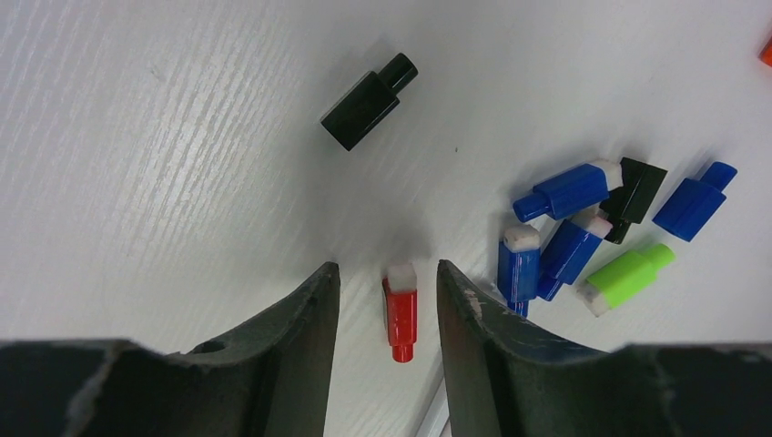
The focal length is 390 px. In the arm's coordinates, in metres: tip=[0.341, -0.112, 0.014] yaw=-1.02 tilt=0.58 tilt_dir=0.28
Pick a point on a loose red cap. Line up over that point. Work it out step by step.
Loose red cap: at (401, 314)
Where the gripper would land: (385, 263)
Gap right in the image ≈ 0.004 m
Gap up in the image ≈ -0.017 m
Image right, in the arm's axes = (cos(yaw), sin(yaw)) = (cos(-1.02), sin(-1.02)) = (0.523, -0.852)
Image up, in the arm's axes = (-sin(yaw), cos(yaw)) = (0.852, 0.523)
Move = gap right · image right + gap up · image up = 0.004 · (0.523, -0.852) + (-0.017) · (0.852, 0.523) = (-0.012, -0.012) m
Target = tip + move = (0.341, -0.112) + (-0.012, -0.012) = (0.329, -0.124) m
Length of the move = √((-0.012)² + (-0.012)²) = 0.017 m
Lined up to begin with (within 0.02 m)? 0.017 < 0.02, so yes
